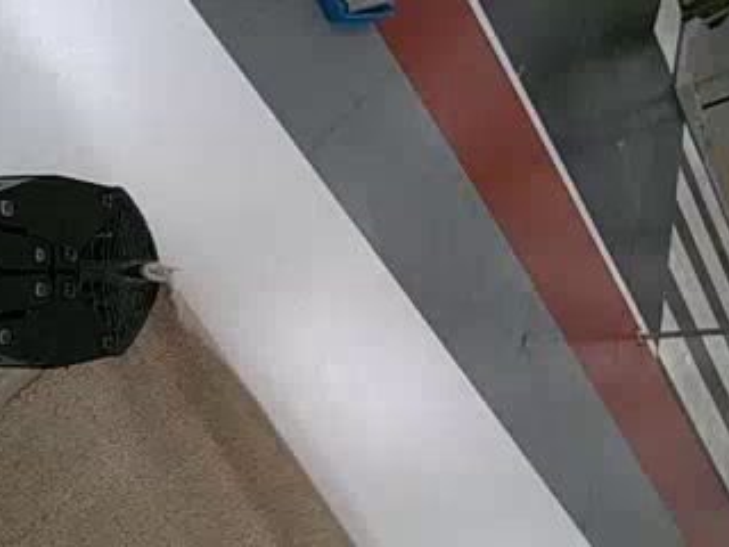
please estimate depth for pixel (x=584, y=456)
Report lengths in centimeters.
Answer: About 243.0 cm
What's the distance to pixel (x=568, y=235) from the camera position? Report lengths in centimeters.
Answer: About 279.2 cm
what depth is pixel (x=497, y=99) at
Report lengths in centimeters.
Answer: About 249.0 cm
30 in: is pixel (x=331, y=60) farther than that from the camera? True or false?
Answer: True
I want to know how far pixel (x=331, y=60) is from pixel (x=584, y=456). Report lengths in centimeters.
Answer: About 211.1 cm
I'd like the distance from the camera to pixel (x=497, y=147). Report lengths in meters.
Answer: About 2.390 m
